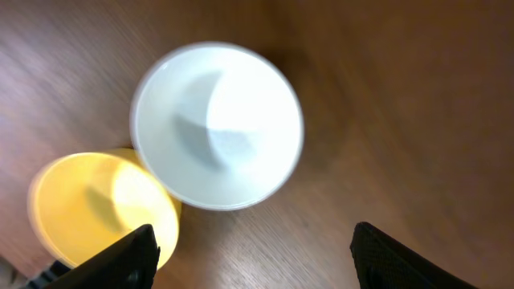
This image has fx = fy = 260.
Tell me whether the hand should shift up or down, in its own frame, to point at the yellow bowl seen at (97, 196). down
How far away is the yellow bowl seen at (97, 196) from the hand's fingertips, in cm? approx. 21.5 cm
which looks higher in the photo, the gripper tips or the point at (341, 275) the gripper tips
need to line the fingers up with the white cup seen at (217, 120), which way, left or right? left
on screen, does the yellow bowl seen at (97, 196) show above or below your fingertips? above
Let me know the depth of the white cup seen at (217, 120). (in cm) approx. 22.2 cm
